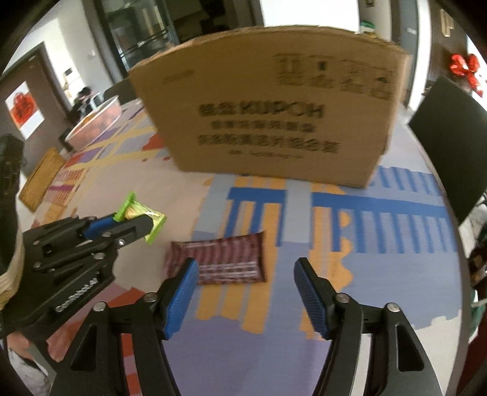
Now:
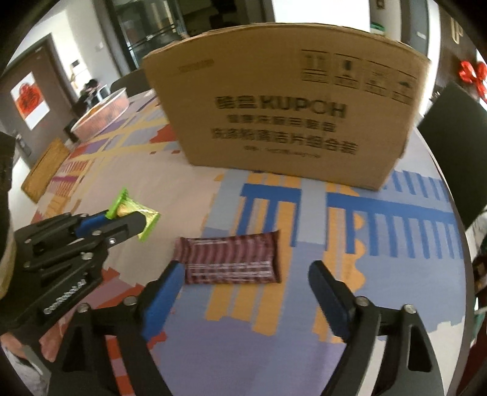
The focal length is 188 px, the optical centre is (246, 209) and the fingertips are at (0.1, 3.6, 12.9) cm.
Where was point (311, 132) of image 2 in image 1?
[292, 133]
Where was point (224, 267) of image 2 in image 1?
[212, 268]
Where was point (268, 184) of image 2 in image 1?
[254, 187]
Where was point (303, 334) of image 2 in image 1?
[290, 332]
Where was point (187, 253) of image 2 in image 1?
[178, 256]
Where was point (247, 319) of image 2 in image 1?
[235, 318]
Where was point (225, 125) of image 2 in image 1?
[210, 132]
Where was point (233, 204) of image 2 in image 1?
[220, 208]
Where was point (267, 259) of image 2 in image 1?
[253, 260]
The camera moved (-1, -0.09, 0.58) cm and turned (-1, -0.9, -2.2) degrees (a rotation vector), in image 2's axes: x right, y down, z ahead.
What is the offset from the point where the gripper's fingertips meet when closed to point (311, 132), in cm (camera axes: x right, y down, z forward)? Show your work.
Match in image 1: (292, 133)
Lens distortion: too large to triangulate
Depth: about 13.5 cm
Right of the camera: about 5.2 cm
Down from the camera: about -6.2 cm
Offset = (right, down, depth) - fingertips = (5.2, -6.2, 13.5) - (0.1, 3.6, 12.9) = (5.1, -9.8, 0.6) cm
Between the fingers? no
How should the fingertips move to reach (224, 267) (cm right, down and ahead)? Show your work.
Match in image 1: (212, 268)
Lens distortion: too large to triangulate
Depth: about 14.2 cm
Right of the camera = (x - centre x) * depth / focal length = (224 - 246) * 14.2 / 188 = -1.7 cm
Down from the camera = (y - centre y) * depth / focal length = (267 - 209) * 14.2 / 188 = 4.4 cm
Offset = (right, down, depth) - fingertips = (-1.7, 4.4, 14.2) - (0.1, 3.6, 12.9) = (-1.8, 0.8, 1.3) cm
Between the fingers? maybe
